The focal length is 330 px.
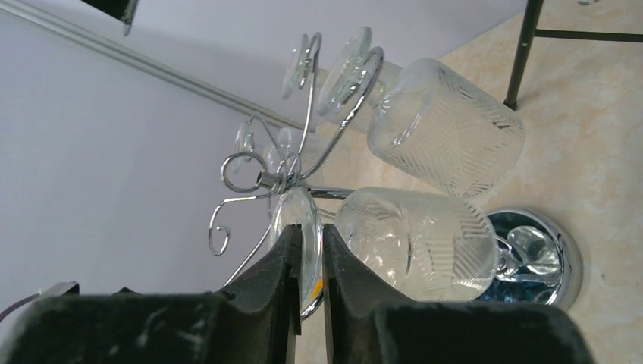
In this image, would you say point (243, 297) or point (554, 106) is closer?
point (243, 297)

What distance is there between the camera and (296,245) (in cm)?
11.4

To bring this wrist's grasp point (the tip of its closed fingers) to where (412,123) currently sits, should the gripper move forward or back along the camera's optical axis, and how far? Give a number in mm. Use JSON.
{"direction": "forward", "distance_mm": 40}

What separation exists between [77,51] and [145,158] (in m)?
0.294

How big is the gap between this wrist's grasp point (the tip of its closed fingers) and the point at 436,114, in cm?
10.0

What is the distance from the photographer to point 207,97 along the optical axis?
92.6cm

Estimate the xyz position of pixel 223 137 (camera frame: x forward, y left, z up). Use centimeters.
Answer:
(94.3, 28.3, 13.4)

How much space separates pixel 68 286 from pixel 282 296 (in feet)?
1.627

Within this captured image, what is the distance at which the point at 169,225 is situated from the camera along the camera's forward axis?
2.757ft

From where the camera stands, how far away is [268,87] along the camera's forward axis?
87.4 centimetres

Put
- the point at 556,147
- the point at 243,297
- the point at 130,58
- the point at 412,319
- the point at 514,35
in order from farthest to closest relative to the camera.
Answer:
the point at 130,58 > the point at 514,35 > the point at 556,147 > the point at 243,297 > the point at 412,319

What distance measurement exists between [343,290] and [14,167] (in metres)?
0.912

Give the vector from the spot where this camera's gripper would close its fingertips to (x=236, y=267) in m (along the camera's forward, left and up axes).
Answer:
(0.766, 0.235, -0.212)

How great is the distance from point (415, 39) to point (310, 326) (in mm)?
638

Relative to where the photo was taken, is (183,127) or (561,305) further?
(183,127)

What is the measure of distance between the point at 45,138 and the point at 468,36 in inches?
35.86

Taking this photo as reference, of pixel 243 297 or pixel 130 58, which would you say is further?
pixel 130 58

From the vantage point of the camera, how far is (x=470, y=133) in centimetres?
19.3

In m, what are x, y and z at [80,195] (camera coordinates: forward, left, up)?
(0.750, 0.558, -0.026)

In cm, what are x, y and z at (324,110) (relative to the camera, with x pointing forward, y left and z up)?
(19.9, -0.1, 4.5)

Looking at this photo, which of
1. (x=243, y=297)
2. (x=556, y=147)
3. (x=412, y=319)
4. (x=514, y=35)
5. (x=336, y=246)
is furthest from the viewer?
(x=514, y=35)

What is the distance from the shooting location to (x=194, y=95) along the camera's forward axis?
91.2 centimetres

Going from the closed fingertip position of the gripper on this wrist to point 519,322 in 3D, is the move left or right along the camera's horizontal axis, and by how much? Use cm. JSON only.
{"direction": "right", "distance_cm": 2.4}

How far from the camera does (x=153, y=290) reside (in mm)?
803

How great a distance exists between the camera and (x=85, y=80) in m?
0.781

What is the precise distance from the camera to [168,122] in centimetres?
86.9

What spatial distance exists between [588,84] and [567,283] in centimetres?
24.1
